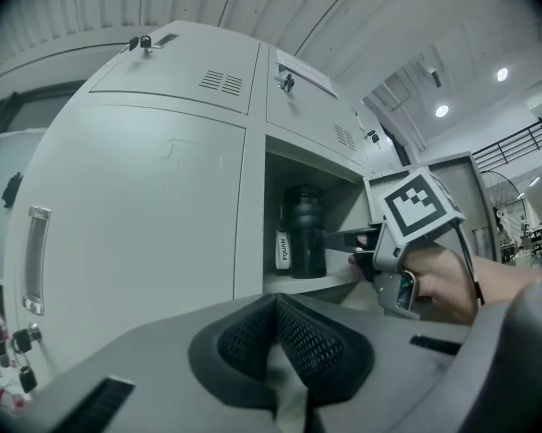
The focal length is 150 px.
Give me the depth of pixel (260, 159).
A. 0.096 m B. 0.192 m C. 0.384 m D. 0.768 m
B
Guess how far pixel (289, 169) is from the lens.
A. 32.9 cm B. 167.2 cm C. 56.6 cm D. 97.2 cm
A
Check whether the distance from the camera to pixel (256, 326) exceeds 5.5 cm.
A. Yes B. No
A
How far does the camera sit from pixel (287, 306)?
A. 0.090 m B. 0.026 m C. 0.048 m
A
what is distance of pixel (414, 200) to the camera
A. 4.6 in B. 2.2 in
A
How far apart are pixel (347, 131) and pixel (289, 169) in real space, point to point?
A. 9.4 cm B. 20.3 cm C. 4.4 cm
B
